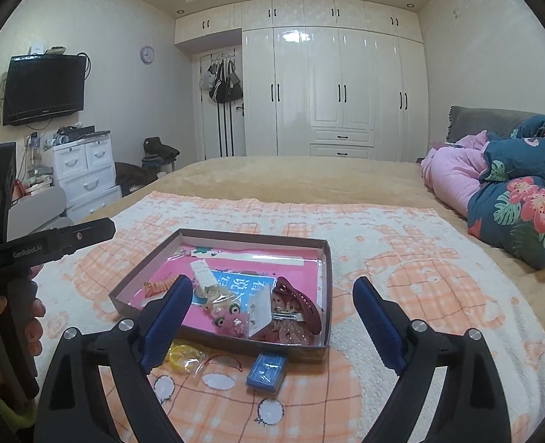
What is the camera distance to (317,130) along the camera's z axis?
2.498 meters

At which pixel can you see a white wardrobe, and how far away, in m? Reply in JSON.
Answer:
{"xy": [340, 89], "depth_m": 2.241}

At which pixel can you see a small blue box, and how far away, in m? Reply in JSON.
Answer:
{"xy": [268, 373], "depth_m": 0.183}

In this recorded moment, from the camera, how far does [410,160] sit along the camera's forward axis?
2.399 metres

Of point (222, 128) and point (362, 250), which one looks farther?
point (222, 128)

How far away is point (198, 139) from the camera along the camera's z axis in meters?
3.307

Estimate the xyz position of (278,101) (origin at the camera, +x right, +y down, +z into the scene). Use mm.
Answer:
(75, -1456, 2428)

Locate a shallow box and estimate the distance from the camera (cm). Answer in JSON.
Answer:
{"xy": [216, 235], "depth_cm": 43.6}

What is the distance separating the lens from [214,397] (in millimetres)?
170

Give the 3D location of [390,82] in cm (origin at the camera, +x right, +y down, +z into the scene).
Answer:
(145.8, -170.9, 206.4)

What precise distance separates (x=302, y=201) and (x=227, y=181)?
0.425m

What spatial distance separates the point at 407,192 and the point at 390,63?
2.323 m

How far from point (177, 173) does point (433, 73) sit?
9.940 ft

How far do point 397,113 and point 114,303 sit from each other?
302.0 centimetres

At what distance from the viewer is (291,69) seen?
223.6 centimetres

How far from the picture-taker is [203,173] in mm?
1186

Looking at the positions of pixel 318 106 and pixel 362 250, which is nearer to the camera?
pixel 362 250

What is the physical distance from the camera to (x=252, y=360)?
0.719 feet

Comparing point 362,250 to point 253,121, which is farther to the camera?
point 253,121

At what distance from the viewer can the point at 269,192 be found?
2.626ft

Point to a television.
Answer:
(44, 86)
